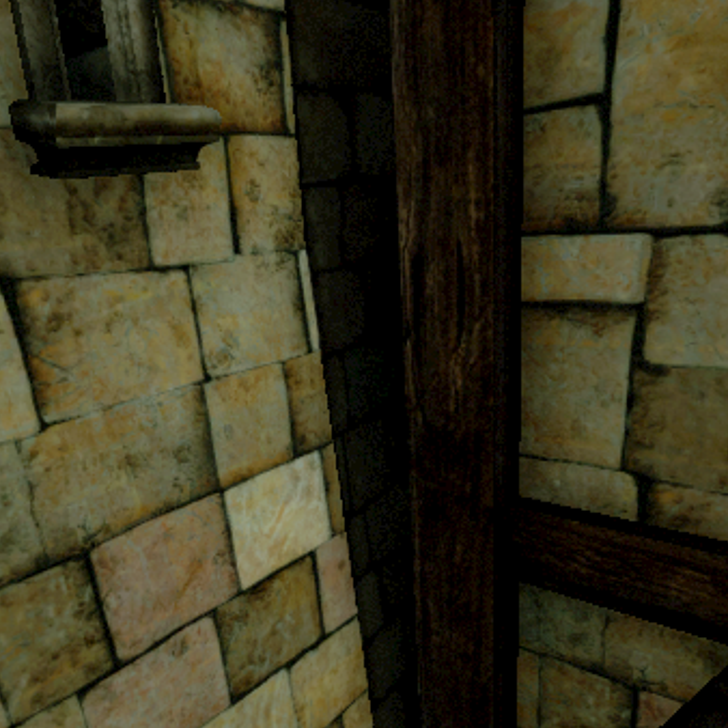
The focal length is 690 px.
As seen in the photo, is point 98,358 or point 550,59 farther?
point 550,59

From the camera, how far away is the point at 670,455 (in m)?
2.38

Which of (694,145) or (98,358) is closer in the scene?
(98,358)

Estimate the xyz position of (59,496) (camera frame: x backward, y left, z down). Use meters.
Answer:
(-1.67, 0.79, 0.35)

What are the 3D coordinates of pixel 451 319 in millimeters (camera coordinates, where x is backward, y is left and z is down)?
(-2489, -282, -141)

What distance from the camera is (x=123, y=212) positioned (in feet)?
5.98

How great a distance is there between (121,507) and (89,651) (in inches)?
15.8

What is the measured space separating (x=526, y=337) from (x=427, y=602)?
1156mm

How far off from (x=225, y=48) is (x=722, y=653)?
2507 mm

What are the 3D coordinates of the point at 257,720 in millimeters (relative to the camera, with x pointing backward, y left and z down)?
(-2279, 377, 1246)

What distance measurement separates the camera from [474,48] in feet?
7.32

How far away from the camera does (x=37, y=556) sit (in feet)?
5.31

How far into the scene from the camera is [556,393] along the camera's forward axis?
255cm

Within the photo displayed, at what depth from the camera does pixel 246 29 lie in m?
2.14

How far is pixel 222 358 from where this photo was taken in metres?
2.14

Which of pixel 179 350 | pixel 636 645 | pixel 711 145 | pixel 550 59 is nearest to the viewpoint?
pixel 179 350

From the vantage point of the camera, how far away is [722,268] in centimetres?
218

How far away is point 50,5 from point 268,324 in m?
1.08

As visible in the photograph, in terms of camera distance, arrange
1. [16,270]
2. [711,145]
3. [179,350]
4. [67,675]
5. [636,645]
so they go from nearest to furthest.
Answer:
1. [16,270]
2. [67,675]
3. [179,350]
4. [711,145]
5. [636,645]

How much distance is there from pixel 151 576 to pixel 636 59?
6.70 feet

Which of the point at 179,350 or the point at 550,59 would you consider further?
the point at 550,59

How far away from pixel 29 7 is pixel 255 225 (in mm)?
890

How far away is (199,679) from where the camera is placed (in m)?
2.06
